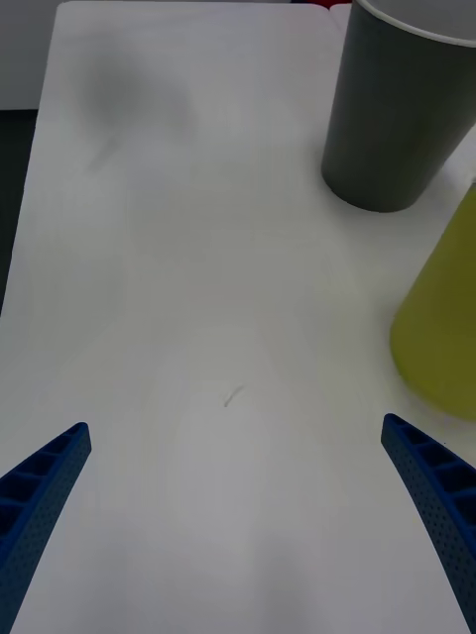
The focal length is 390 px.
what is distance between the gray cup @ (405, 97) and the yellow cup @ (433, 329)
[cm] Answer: Around 24.8 cm.
